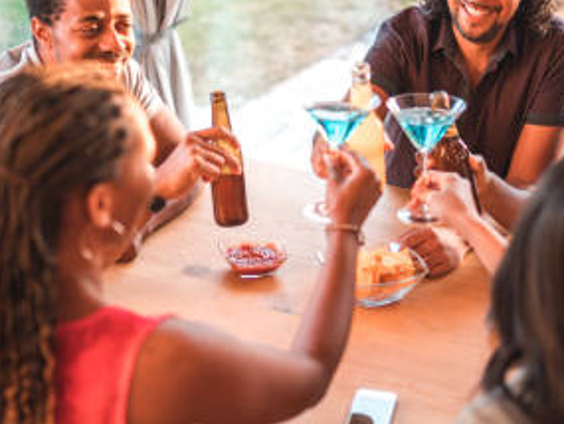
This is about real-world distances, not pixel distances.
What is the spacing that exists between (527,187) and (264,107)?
82.1 inches

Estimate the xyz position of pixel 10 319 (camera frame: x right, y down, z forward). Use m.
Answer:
(-0.28, 0.11, 1.10)

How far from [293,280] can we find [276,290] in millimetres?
47

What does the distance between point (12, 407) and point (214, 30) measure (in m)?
3.19

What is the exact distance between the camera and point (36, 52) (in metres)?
2.15

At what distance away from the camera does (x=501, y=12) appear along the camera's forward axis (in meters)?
2.30

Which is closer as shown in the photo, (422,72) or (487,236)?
(487,236)

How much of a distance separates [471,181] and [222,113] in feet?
1.59

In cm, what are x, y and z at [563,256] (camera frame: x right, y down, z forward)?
(25, 4, 94)

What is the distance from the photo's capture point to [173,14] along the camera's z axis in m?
3.33

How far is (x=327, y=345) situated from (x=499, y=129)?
1.29m

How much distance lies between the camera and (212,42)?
4.18 metres

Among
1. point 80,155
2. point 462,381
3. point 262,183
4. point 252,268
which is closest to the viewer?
point 80,155

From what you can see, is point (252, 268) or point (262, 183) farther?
point (262, 183)

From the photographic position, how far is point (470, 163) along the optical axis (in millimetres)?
1878

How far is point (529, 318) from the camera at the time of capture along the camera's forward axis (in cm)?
97

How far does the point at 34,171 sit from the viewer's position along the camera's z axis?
105 centimetres

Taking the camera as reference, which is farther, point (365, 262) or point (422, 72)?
point (422, 72)

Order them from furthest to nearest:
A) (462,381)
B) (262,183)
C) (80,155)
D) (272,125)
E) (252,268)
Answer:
(272,125), (262,183), (252,268), (462,381), (80,155)

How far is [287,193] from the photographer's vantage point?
2.13 m

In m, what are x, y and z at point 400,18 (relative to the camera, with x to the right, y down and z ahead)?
(0.28, -0.46, 2.45)

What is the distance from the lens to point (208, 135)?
6.13ft

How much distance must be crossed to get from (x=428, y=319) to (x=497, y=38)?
0.95 metres
